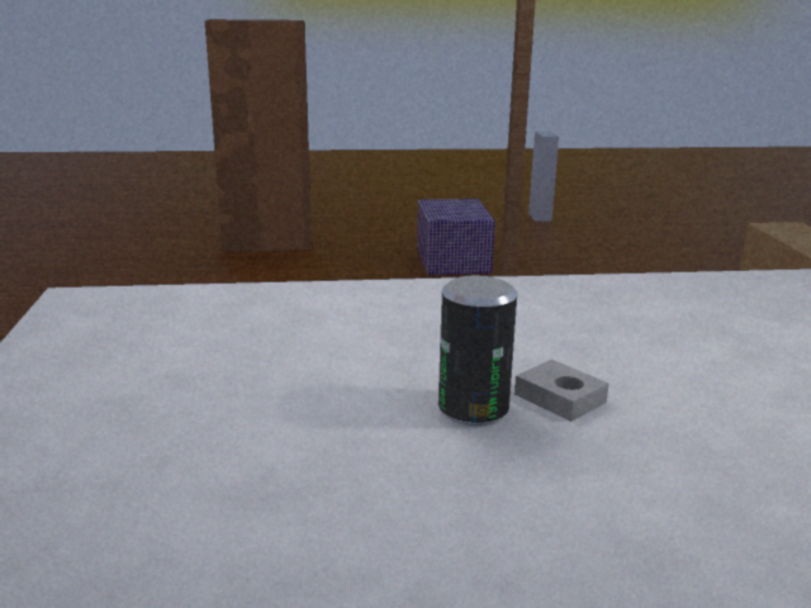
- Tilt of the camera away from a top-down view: 68 degrees
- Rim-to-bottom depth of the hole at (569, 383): 0.012 metres
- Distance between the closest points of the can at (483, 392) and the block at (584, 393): 0.018 metres
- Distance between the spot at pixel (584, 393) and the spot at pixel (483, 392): 0.101 metres
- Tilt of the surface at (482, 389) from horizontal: 90 degrees
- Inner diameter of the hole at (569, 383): 0.028 metres
